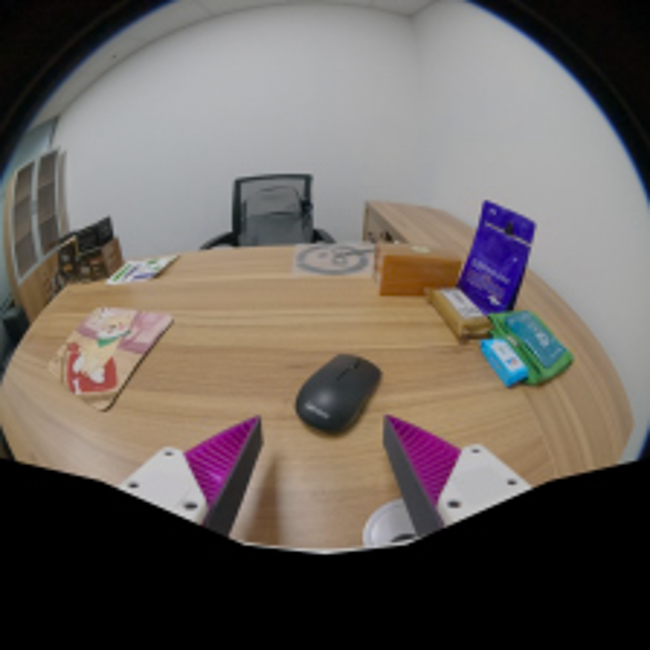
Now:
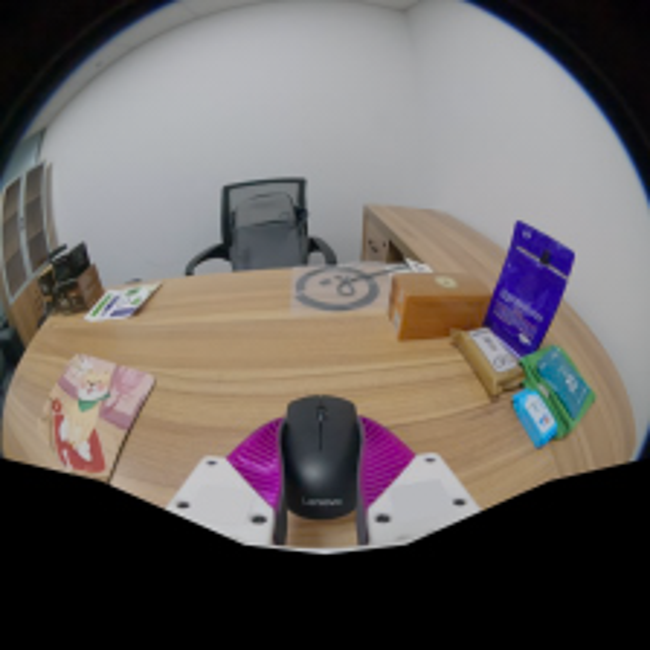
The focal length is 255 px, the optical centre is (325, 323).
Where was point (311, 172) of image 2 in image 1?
[317, 170]
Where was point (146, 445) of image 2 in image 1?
[160, 363]
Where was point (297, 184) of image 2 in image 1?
[303, 179]
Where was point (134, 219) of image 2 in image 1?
[147, 208]
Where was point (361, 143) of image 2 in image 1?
[365, 144]
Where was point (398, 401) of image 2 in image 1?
[375, 334]
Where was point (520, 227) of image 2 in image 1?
[487, 206]
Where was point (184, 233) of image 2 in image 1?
[194, 223]
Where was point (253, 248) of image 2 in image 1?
[261, 235]
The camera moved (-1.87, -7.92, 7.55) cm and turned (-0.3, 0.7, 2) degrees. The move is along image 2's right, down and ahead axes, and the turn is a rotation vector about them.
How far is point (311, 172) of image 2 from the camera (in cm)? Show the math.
Same point in image 1: (317, 170)
Lens distortion: too large to triangulate
Depth: about 135.3 cm
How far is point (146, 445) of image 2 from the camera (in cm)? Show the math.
Same point in image 1: (160, 363)
Lens distortion: too large to triangulate
Depth: about 20.8 cm
